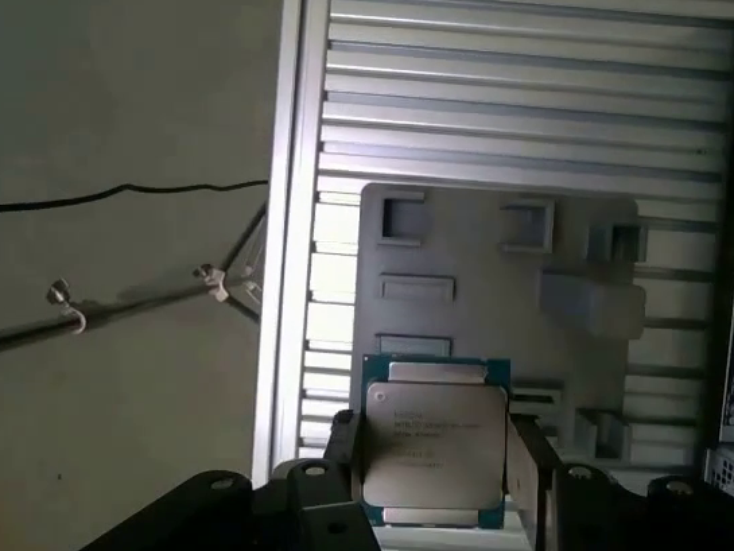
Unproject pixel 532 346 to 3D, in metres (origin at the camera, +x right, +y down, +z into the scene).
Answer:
(0.131, 0.056, 0.416)

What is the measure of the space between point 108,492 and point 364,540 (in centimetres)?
147.4

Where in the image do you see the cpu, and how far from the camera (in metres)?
(435, 446), 0.159 metres

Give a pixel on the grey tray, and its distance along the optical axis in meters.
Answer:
(500, 306), 0.415 meters

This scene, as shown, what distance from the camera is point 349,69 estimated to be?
420 millimetres

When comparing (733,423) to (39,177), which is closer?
(733,423)

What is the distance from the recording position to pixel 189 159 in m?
1.263

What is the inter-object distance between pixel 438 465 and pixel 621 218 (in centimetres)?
32.1

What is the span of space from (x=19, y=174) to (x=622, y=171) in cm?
135.7

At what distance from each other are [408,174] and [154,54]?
3.552 feet

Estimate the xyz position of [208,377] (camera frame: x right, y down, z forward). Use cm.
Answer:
(-37.8, 24.4, 129.1)

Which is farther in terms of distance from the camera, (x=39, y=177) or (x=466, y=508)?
(x=39, y=177)

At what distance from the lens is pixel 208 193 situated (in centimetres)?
126.3

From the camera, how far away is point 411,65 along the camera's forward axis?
1.363 feet

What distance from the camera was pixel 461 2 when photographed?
41.0 centimetres

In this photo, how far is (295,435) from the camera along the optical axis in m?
0.436

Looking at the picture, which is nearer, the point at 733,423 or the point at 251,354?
the point at 733,423

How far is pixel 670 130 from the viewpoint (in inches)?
15.96

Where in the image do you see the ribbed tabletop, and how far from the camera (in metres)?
[500,76], 0.411 metres

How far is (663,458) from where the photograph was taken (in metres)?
0.420
